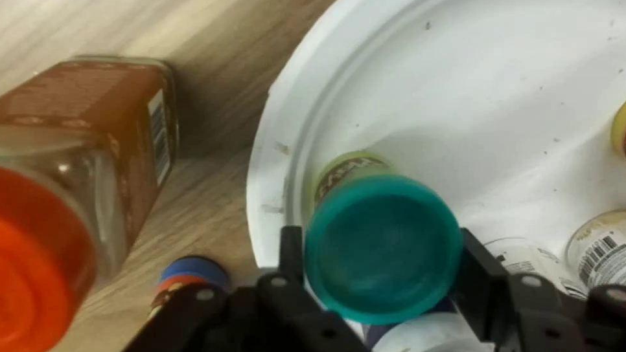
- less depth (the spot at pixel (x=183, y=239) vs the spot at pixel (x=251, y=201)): The spot at pixel (x=251, y=201).
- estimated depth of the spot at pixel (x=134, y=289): 0.23 meters.
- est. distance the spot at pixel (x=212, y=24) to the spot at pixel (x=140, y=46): 0.03 meters.
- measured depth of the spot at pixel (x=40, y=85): 0.14 meters.
